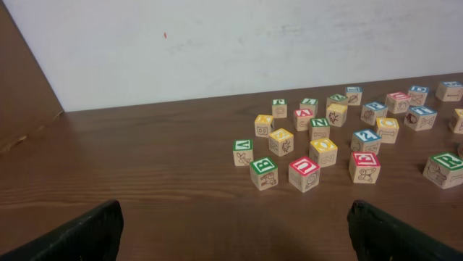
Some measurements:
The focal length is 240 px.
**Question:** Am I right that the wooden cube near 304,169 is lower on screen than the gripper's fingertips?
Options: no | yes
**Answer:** no

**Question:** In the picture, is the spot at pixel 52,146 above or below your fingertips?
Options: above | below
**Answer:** above

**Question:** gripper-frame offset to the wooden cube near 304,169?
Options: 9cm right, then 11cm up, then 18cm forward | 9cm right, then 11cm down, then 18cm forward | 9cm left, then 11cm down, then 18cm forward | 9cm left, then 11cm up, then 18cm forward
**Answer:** 9cm right, then 11cm down, then 18cm forward

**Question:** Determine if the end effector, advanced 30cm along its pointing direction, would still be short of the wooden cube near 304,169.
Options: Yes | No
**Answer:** No

